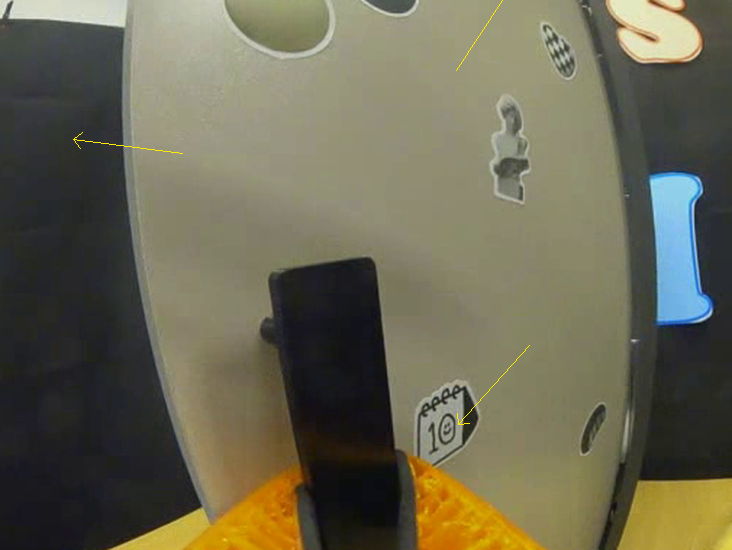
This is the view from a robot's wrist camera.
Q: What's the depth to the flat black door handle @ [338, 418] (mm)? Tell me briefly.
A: 116 mm from the camera.
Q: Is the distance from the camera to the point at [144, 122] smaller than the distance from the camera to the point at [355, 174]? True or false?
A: true
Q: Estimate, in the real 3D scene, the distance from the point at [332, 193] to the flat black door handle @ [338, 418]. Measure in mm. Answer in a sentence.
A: That's roughly 81 mm.
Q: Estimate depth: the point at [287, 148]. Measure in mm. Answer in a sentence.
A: I'd estimate 141 mm.
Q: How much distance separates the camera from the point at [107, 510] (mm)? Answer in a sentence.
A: That's 591 mm.
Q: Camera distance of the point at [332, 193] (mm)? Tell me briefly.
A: Roughly 151 mm.
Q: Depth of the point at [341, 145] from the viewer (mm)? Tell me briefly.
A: About 154 mm.
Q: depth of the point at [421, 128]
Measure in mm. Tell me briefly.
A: Looks like 182 mm.
